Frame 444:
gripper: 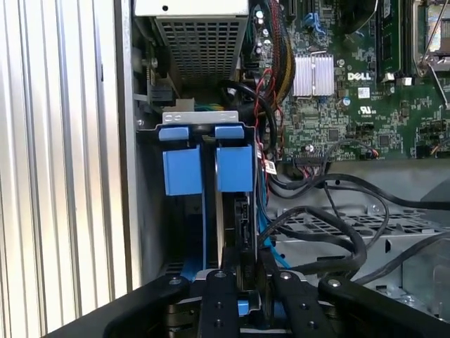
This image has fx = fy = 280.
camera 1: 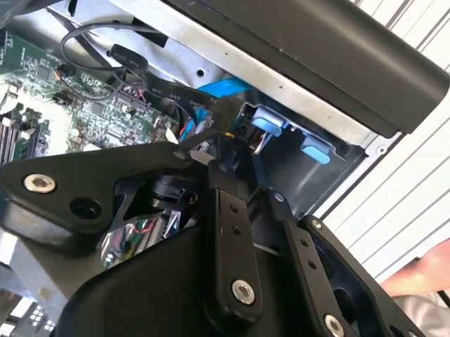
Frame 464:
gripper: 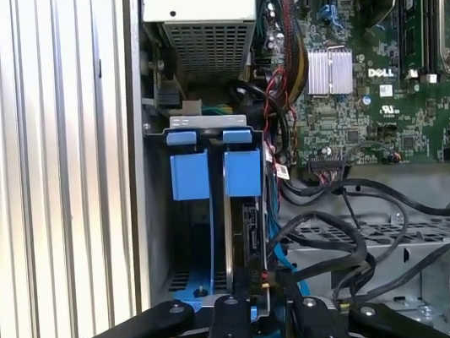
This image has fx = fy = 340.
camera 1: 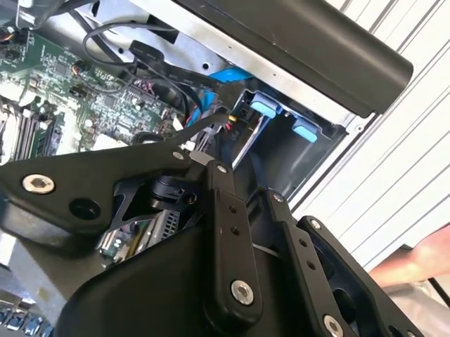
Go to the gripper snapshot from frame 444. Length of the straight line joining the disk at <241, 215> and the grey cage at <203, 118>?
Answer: About 0.062 meters, straight-line.
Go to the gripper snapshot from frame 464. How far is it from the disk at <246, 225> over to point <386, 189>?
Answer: 0.215 meters
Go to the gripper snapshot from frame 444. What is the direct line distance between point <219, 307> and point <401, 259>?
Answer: They're about 0.191 meters apart.
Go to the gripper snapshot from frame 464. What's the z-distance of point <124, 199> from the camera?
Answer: Depth: 0.341 meters.
